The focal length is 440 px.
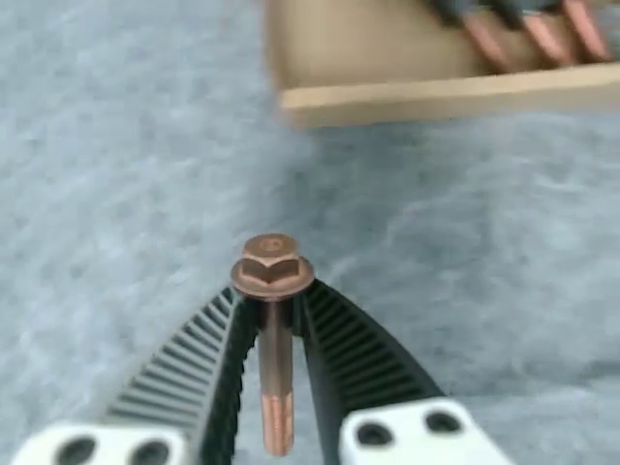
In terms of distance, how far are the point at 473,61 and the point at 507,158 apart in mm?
49

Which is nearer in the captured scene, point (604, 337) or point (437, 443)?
point (437, 443)

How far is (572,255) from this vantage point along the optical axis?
0.576 feet

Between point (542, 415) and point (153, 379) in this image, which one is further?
point (542, 415)

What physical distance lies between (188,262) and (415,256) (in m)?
0.099

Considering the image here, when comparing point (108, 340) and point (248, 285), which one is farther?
point (108, 340)

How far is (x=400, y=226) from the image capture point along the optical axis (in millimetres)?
181

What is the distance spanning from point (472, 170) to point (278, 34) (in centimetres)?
10.2

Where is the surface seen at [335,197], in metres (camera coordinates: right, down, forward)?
(0.012, -0.017, 0.187)

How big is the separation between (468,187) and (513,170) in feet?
0.062

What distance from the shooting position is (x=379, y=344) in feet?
0.321

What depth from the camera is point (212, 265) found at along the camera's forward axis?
194 mm

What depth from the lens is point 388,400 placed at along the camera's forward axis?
8.3 centimetres

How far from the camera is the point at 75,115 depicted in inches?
7.96

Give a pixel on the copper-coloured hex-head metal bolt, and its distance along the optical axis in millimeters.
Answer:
(271,267), 113 millimeters

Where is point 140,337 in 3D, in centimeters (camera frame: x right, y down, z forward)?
(-7.4, 4.5, 19.4)

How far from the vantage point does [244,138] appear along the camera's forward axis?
0.195m

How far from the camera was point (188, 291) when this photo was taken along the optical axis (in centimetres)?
19.4
